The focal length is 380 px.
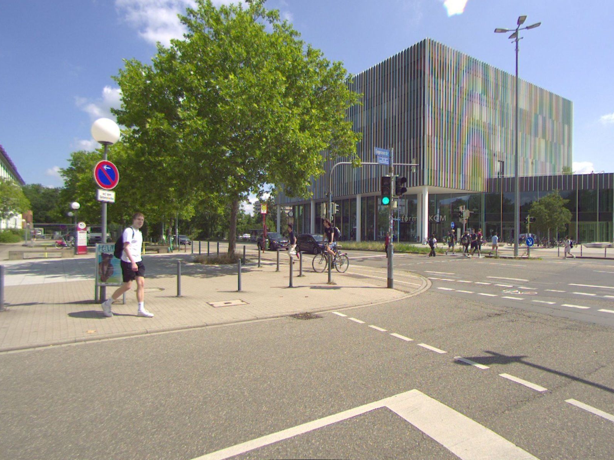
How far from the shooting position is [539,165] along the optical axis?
70518 mm

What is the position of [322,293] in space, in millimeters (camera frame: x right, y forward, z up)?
(391, 9451, -1516)

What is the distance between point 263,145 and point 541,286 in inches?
401

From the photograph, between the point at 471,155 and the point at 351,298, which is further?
the point at 471,155

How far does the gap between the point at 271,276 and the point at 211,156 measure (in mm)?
5815

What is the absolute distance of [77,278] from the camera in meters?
11.9

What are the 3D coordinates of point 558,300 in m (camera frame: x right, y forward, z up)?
(5.60, 8.33, -1.51)

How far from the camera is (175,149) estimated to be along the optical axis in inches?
559

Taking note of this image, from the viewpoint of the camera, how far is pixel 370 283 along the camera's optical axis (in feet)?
36.6

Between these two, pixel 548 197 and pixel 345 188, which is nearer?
pixel 548 197

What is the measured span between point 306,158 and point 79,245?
61.4 feet

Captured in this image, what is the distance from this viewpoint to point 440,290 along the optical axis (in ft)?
33.5

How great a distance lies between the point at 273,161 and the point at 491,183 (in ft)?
183

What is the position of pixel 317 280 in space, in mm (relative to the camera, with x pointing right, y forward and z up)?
(323, 11262, -1462)

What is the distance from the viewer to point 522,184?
58633 mm

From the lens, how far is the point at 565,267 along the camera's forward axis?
52.1ft

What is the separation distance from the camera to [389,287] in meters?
10.6

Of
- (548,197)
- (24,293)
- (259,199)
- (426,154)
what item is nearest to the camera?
(24,293)

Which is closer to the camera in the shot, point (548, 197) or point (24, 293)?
point (24, 293)

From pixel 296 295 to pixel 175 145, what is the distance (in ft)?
24.3

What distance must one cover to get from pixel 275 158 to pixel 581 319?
34.0 feet

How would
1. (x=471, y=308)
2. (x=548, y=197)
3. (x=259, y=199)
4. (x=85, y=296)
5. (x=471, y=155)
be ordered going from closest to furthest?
1. (x=471, y=308)
2. (x=85, y=296)
3. (x=259, y=199)
4. (x=548, y=197)
5. (x=471, y=155)

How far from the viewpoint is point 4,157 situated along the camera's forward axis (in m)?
55.4
